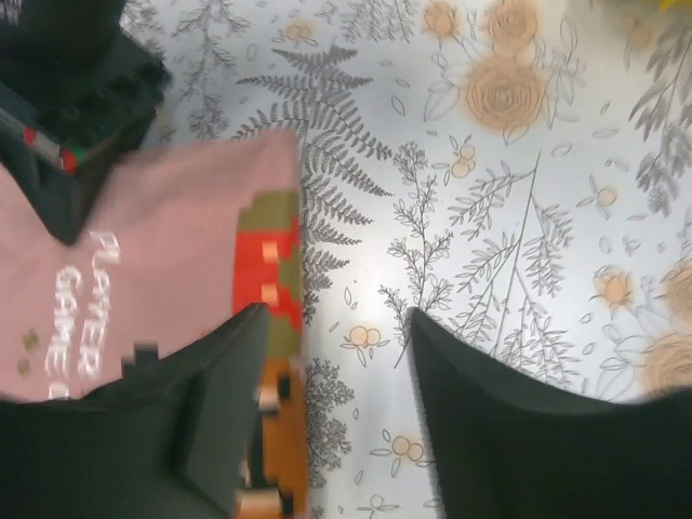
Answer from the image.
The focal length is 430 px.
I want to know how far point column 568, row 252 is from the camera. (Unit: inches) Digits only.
9
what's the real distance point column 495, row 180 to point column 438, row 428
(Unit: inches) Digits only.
6
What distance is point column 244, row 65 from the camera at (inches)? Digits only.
10
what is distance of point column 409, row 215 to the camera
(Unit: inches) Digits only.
9
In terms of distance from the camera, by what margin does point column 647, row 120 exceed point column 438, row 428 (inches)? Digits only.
5
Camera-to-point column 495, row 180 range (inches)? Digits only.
9
